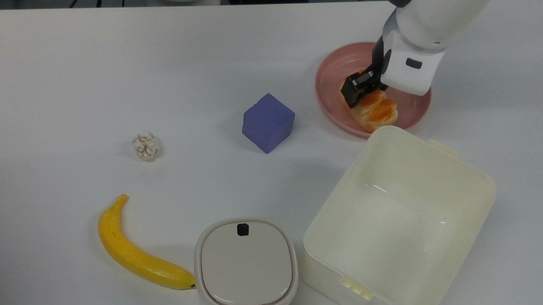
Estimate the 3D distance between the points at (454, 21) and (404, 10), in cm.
7.2
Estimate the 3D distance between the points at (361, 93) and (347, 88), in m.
0.035
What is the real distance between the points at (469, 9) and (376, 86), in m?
0.232
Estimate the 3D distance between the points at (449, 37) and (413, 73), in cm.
6.0
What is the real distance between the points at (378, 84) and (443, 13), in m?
0.211
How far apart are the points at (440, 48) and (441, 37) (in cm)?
2.8
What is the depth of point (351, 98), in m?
0.915
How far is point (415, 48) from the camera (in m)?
0.767
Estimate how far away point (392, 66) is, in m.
0.772
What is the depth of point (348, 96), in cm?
92.6
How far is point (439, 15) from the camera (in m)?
0.699
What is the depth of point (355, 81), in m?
0.878
